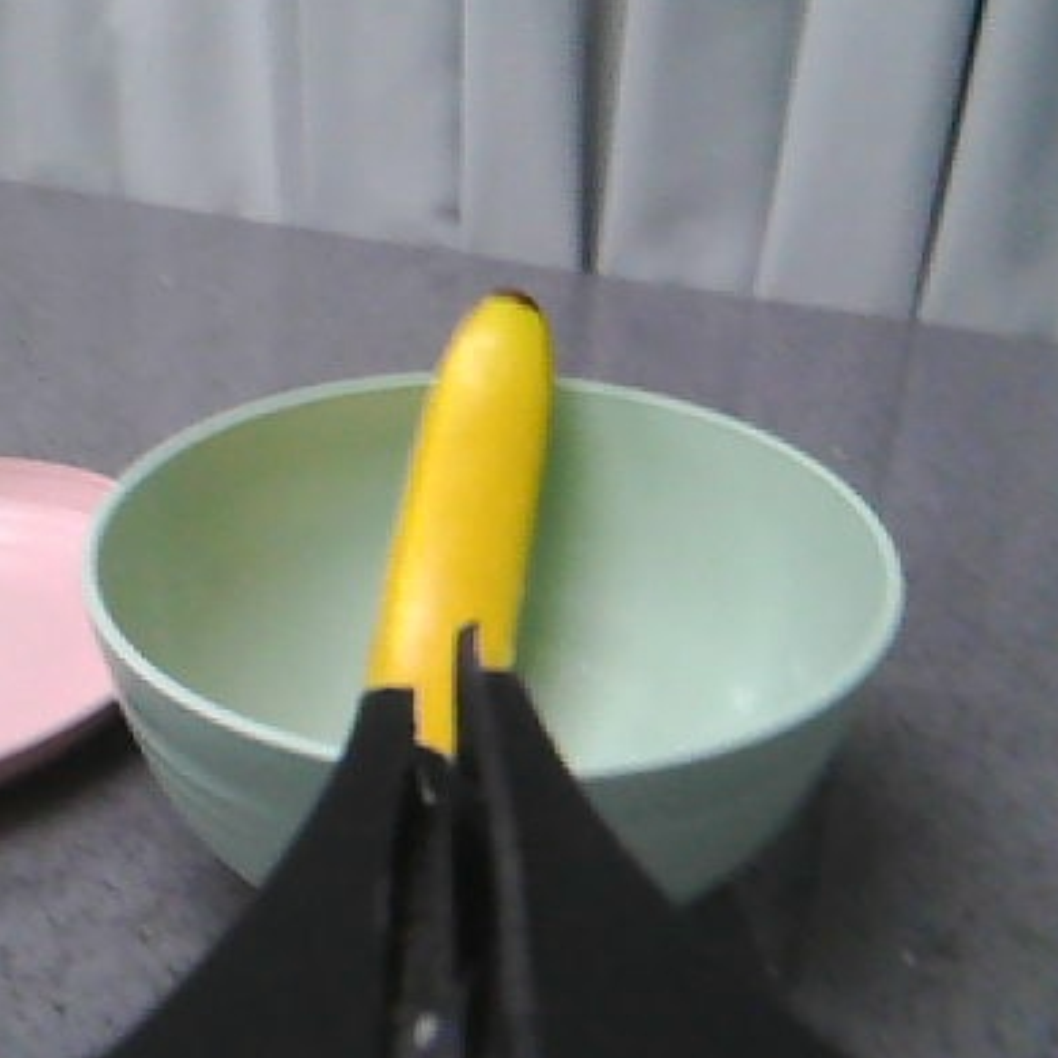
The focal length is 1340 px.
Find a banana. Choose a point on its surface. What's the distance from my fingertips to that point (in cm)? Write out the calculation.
Where the fingertips would meet: pixel (456, 785), depth ~ 11.7 cm
Banana: pixel (463, 531), depth ~ 37.6 cm
Forward = object depth - fingertip depth = 37.6 - 11.7 = 25.9 cm
Right of the fingertips ~ 0.9 cm
Down from the fingertips ~ 0.0 cm
Distance = sqrt(forward**2 + right**2 + down**2) = sqrt(25.9**2 + 0.9**2 + 0.0**2) = 25.9 cm
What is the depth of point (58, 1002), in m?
0.320
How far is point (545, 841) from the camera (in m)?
0.085
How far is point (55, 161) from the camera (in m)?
0.994
